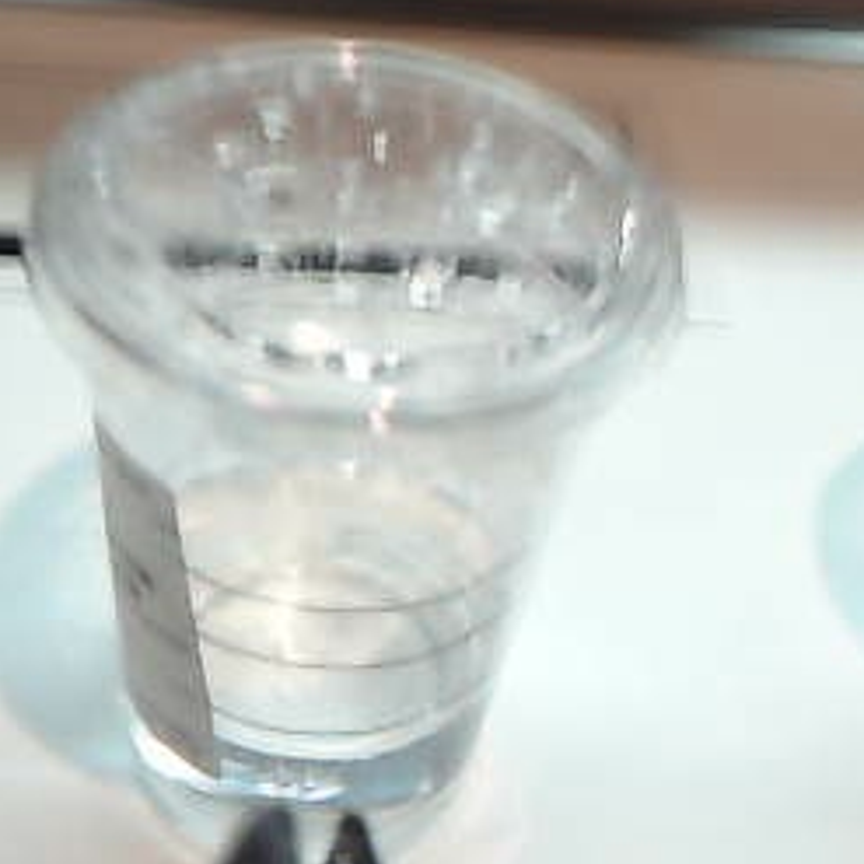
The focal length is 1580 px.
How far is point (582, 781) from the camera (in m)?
0.309
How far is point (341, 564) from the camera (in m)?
0.233
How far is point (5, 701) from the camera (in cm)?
30.7
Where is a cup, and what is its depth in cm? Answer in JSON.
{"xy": [348, 278], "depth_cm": 24.0}
